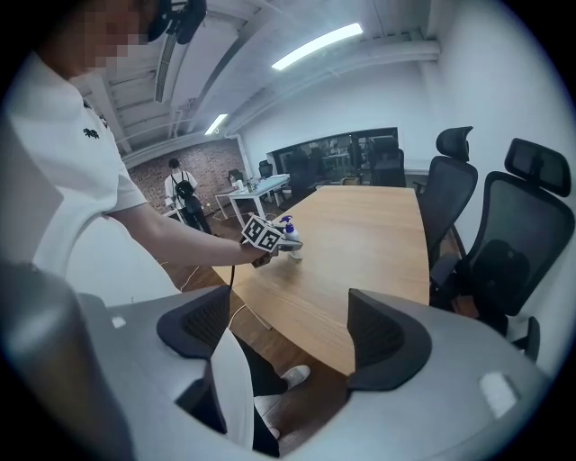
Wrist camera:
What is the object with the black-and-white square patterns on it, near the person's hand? It is a block-like piece with black-and-white square markers on its faces.
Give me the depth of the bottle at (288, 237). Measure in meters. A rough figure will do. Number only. 0.4
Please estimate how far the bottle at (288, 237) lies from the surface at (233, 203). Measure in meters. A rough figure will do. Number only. 1.6
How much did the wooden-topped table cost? The photo can't show what the table cost.
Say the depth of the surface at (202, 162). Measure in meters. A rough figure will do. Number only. 2.7
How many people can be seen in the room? There are two people in view.
